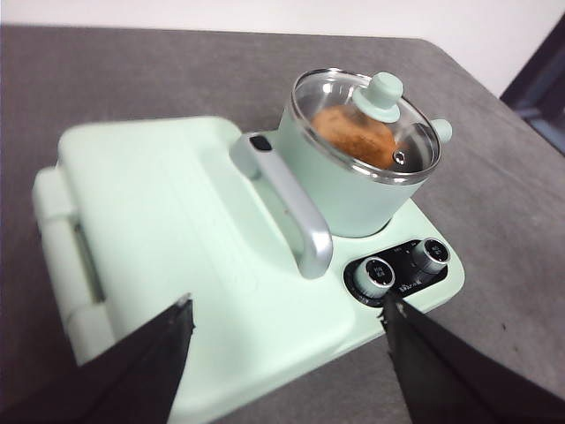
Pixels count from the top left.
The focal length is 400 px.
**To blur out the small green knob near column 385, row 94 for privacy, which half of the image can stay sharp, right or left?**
Left

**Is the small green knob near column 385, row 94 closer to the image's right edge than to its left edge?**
Yes

